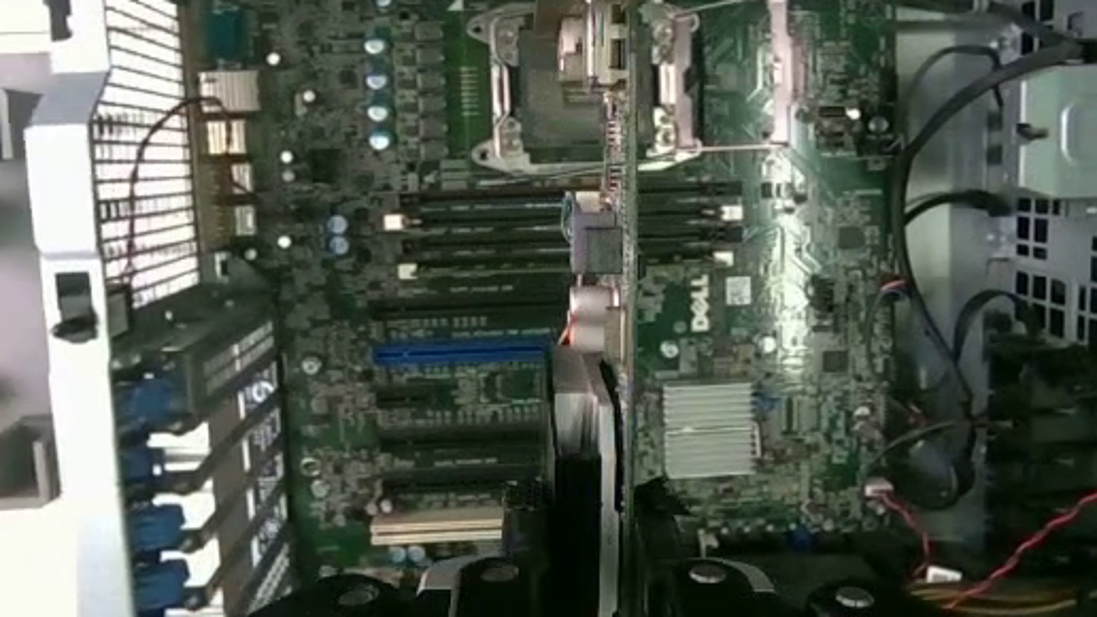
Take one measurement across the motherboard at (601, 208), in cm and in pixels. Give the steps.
Actual span ≈ 29.4 cm
Opposite edges: (236, 253), (882, 175)
Span in pixels = √((882 - 236)² + (253 - 175)²) = 651 px
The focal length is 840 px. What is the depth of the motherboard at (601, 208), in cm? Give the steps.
Distance from the camera = focal length · actual span / span in pixels = 840 · 29.4 / 651 = 37.9 cm
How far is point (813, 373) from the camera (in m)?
0.39
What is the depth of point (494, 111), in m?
0.37
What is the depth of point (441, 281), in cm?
37.9
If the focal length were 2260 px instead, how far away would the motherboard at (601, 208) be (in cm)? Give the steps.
Distance from the camera = focal length · actual span / span in pixels = 2260 · 29.4 / 651 = 102.1 cm
